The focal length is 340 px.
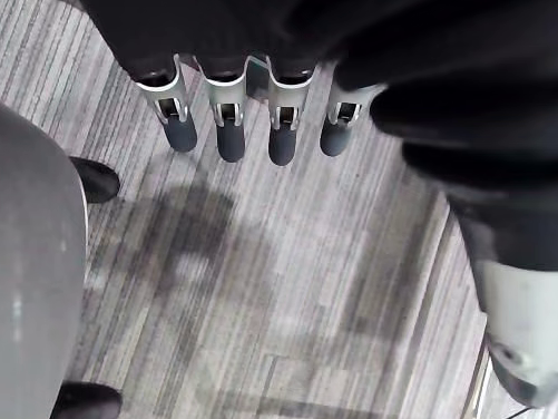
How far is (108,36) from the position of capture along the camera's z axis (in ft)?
0.284

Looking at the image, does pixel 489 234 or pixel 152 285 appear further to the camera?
pixel 152 285

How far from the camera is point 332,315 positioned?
2.201 feet

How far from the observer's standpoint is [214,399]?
585 millimetres

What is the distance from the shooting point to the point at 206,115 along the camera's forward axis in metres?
0.586

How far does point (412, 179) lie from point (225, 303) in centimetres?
46.5

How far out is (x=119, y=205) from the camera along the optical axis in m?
0.537

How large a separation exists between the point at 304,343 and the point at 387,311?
19.8cm

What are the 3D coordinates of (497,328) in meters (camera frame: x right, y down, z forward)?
(0.067, 0.037, 0.104)

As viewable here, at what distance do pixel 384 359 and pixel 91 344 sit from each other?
22.56 inches

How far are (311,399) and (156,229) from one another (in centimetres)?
44.9

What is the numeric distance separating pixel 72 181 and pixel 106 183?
361mm

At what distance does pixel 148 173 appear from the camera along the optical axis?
1.812 feet

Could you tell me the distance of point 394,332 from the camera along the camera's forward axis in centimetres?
72.6

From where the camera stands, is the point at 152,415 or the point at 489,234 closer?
the point at 489,234

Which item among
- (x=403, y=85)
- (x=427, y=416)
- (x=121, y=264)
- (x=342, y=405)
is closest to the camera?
(x=403, y=85)

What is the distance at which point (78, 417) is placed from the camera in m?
0.477

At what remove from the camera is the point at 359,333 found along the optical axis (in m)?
0.693

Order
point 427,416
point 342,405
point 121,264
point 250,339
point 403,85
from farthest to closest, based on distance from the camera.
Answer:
point 427,416 > point 342,405 > point 250,339 > point 121,264 > point 403,85

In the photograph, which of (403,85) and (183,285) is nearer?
(403,85)

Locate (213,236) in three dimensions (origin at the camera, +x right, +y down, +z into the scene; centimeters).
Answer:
(-11.5, 4.8, 58.9)

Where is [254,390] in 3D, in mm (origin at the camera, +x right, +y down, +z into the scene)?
(-46, 340, 611)

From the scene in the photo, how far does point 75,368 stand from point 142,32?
59.4 centimetres
